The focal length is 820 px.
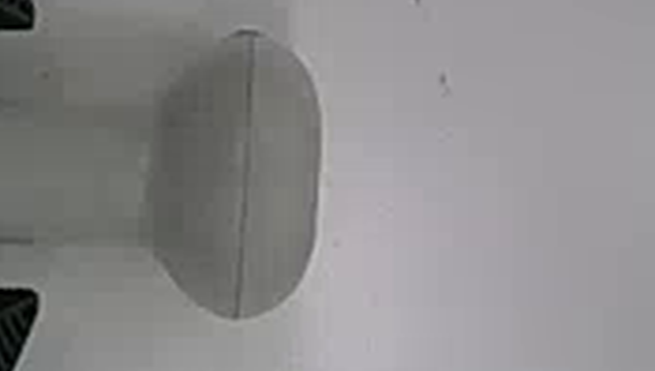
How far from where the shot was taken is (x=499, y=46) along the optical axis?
303 millimetres

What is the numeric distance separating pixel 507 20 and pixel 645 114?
0.094 meters

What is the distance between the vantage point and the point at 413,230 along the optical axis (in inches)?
11.29

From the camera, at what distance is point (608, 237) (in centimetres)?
34.9

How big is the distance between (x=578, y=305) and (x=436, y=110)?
0.114 meters

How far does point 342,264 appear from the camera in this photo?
27.1 centimetres

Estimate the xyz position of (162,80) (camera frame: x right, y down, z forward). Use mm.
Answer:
(-47, -30, 229)

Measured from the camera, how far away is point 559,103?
0.324m

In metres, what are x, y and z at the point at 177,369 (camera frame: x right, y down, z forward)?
(-0.044, 0.054, 0.241)

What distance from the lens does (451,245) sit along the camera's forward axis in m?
0.298

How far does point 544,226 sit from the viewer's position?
32.6cm

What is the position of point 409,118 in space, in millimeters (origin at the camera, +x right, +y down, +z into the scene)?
(28, -23, 281)

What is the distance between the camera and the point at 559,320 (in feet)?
1.102

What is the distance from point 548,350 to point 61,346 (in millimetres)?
198

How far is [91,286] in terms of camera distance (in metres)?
0.223
